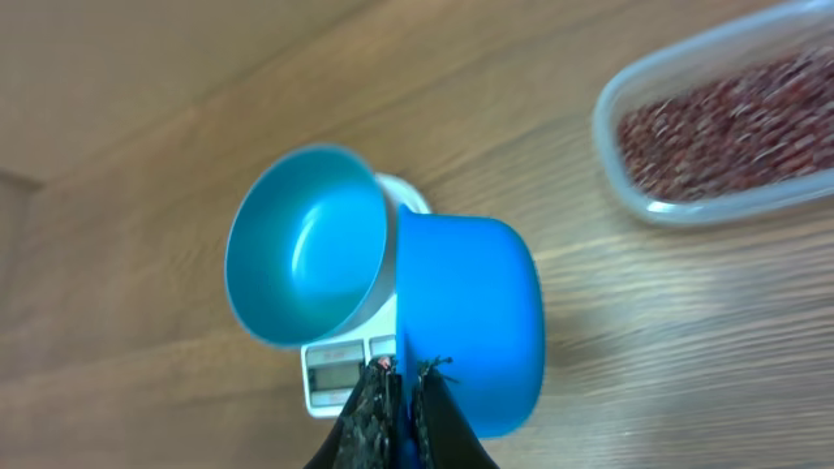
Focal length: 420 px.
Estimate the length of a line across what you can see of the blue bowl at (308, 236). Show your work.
Real size ≈ 16.8 cm
Edge pixels: (271, 344), (342, 148)
Apparent size = √((342 − 271)² + (344 − 148)²) = 208 px
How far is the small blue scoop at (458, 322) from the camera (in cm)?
10.1
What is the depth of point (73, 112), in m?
0.652
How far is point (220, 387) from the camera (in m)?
0.478
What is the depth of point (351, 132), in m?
0.493
